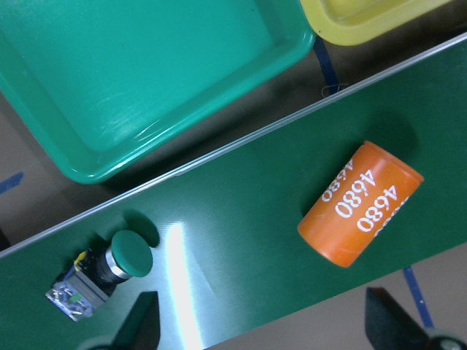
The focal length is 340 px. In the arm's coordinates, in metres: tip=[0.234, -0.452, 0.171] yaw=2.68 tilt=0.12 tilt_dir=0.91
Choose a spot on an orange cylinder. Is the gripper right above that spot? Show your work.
Orange cylinder: pixel (375, 184)
Going straight down, the gripper lands at: (254, 222)
Offset right in the image ~ 0.078 m
Offset up in the image ~ 0.038 m
Image right, in the arm's axes = (cos(yaw), sin(yaw)) = (cos(2.68), sin(2.68)) = (-0.895, 0.445)
Image up, in the arm's axes = (-sin(yaw), cos(yaw)) = (-0.445, -0.895)
Move = offset right * image right + offset up * image up = 0.078 * (-0.895, 0.445) + 0.038 * (-0.445, -0.895) = (-0.087, 0.001) m
New position = tip + move = (0.234, -0.452) + (-0.087, 0.001) = (0.147, -0.451) m
Distance to move = sqrt((-0.087)**2 + 0.001**2) = 0.087 m
Lined up (within 0.02 m)? 0.087 >= 0.02, so no
